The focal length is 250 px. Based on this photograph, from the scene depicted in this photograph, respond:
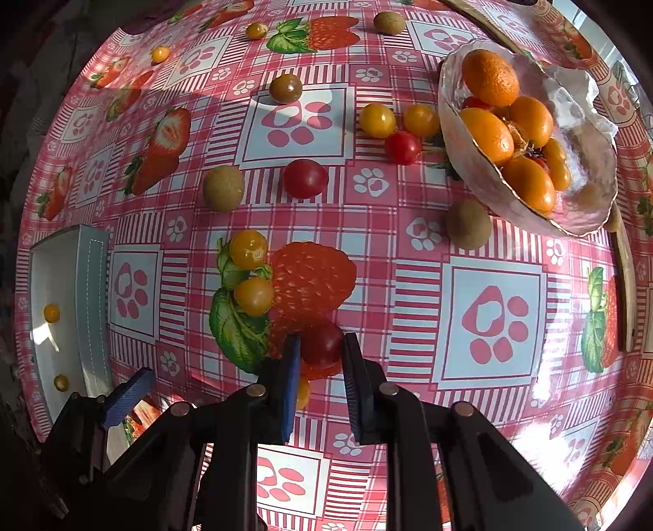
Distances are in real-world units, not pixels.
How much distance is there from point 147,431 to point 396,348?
11.9 centimetres

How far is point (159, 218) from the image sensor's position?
0.513 ft

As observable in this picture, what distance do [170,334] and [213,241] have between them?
0.072 metres

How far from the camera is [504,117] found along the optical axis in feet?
0.345

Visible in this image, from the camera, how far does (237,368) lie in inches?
5.31

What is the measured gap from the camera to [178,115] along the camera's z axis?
16.6 centimetres

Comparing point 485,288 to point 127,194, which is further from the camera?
point 127,194

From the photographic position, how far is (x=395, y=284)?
128mm

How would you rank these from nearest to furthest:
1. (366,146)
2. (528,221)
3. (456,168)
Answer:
(528,221) → (456,168) → (366,146)

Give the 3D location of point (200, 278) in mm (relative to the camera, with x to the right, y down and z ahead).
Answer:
(-80, 8, 145)

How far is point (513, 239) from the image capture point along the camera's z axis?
12.0cm

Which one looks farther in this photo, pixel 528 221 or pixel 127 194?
pixel 127 194

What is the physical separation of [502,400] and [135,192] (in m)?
0.313

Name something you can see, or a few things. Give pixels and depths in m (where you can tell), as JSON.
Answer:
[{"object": "brownish tomato", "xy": [286, 88], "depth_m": 0.133}, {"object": "glass bowl", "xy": [580, 213]}, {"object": "dark red cherry tomato", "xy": [322, 341], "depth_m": 0.117}, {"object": "wooden utensil", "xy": [627, 286]}]

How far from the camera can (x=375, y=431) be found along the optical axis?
0.065m

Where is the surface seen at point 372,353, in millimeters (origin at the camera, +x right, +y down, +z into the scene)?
(25, 46, 125)

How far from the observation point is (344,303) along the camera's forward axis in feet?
0.429

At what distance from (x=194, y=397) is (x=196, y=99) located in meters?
0.243
